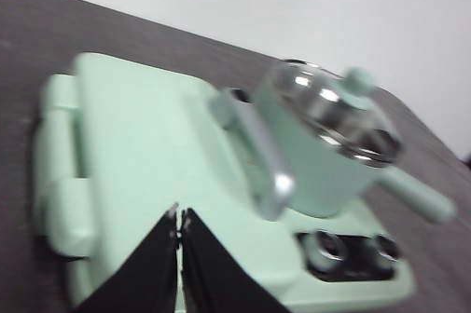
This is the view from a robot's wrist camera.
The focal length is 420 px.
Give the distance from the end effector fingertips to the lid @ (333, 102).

34.0 centimeters

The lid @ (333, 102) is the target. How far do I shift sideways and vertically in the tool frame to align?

right: 15.2 centimeters; down: 6.0 centimeters

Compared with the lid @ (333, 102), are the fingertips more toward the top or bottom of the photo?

bottom

